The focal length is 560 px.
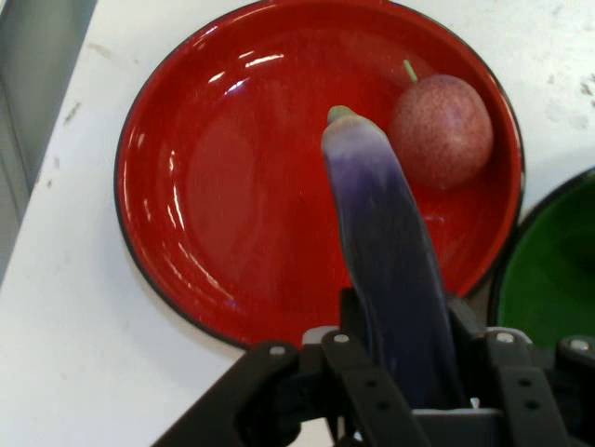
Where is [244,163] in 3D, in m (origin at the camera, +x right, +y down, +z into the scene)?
(-0.036, -0.039, 0.371)

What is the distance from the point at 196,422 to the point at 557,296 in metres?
0.278

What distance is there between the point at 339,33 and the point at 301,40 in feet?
0.086

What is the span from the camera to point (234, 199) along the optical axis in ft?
1.192

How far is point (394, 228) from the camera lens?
177 millimetres

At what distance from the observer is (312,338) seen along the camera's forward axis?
15.2 centimetres

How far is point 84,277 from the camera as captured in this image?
0.359 meters

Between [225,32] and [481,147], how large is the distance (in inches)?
7.00

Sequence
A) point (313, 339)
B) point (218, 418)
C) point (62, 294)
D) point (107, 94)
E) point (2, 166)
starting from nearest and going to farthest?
point (218, 418)
point (313, 339)
point (62, 294)
point (107, 94)
point (2, 166)

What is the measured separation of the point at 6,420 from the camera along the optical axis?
13.12 inches

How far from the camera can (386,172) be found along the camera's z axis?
187 millimetres

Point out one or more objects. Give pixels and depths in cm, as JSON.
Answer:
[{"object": "red plate", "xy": [204, 185], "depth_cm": 36.7}, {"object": "eggplant", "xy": [390, 271], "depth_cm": 17.0}]

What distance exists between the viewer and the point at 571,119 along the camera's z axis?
0.368 meters

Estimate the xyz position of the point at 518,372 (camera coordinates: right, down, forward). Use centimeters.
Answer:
(4.4, 3.0, 11.2)

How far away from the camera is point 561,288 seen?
0.328m

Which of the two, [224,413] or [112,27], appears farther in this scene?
[112,27]

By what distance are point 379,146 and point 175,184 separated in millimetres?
200

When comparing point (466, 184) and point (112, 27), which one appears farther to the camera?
point (112, 27)
